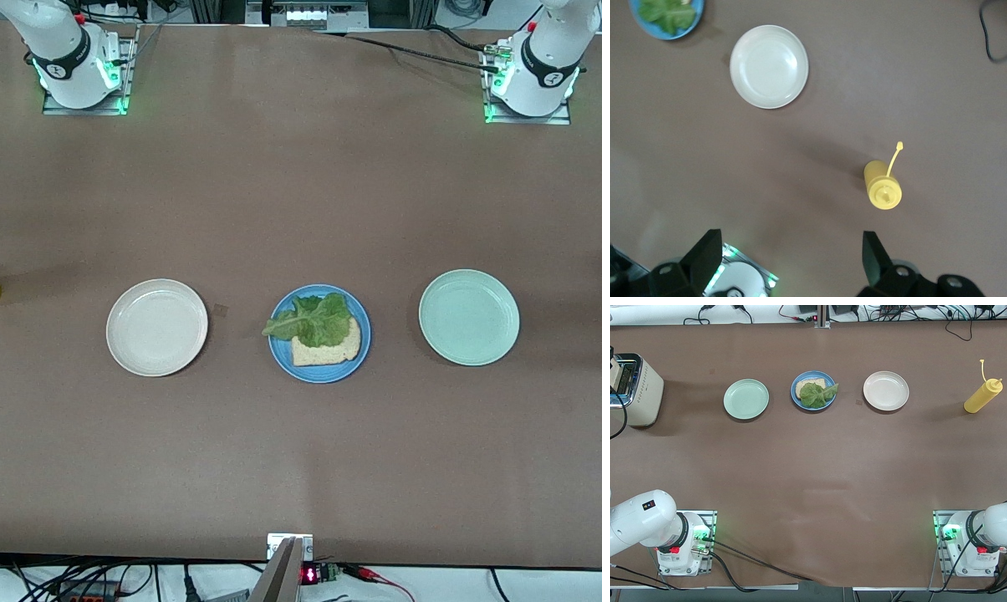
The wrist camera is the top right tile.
Quick check: width of the cream plate located at column 769, row 66, in inches?
Answer:
8.0 inches.
